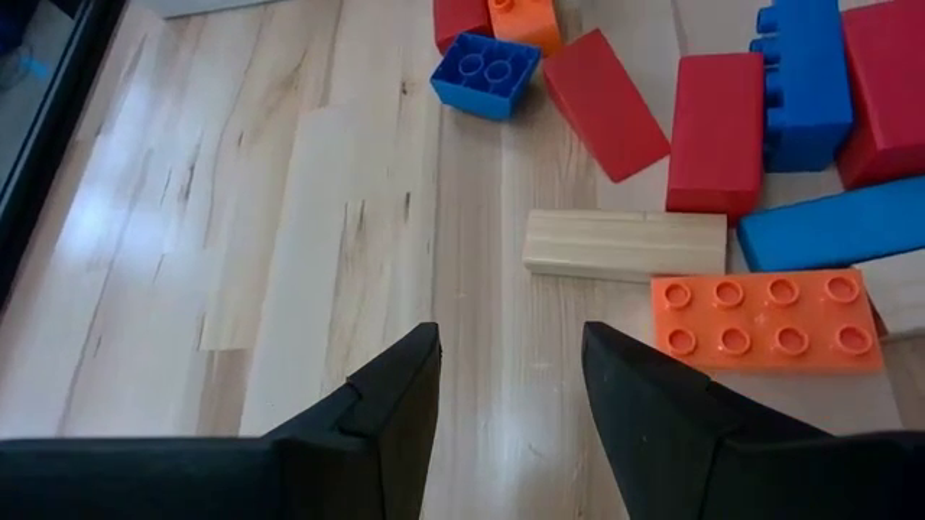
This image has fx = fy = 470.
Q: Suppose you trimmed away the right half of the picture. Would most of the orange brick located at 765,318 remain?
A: no
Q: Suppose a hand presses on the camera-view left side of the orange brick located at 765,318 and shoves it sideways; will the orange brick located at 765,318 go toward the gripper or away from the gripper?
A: away from the gripper
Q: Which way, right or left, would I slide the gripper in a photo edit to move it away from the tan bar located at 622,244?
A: left
